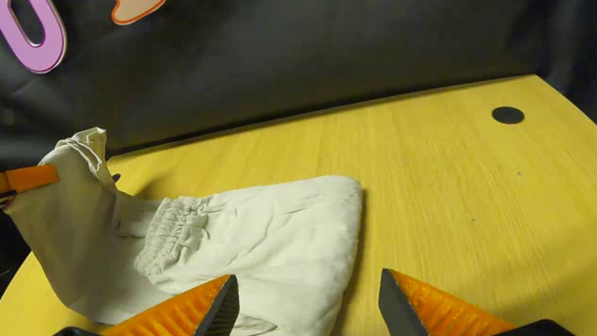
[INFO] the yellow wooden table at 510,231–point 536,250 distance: 4.1 cm
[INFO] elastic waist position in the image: 170,226
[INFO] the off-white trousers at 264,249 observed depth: 32.2 cm
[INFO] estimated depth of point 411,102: 53.3 cm
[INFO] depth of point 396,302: 11.7 cm
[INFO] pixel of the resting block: Resting block not visible
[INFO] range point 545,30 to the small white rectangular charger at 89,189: Not in the image
